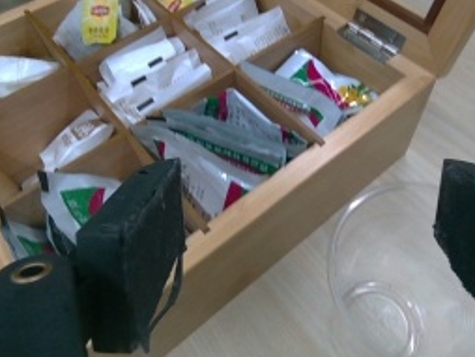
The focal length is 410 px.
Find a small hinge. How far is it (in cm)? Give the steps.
Position in the image: (380, 42)
Edges: (364, 49), (382, 23)
Apparent span = sqrt((382 - 364)^2 + (49 - 23)^2) = 32 px
Physical span: about 1.8 cm
Depth = focal length * physical span / apparent span = 410 * 1.8 / 32 = 23.1 cm
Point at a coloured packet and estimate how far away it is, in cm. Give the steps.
Position in the image: (229, 107)
Edges: (208, 97), (306, 145)
Apparent span = sqrt((306 - 208)^2 + (145 - 97)^2) = 109 px
Physical span: about 5.9 cm
Depth = focal length * physical span / apparent span = 410 * 5.9 / 109 = 22.2 cm
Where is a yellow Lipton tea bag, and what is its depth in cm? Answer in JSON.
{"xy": [100, 0], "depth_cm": 24.9}
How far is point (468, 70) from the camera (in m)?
0.332
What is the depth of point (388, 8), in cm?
23.5
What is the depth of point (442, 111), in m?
0.307
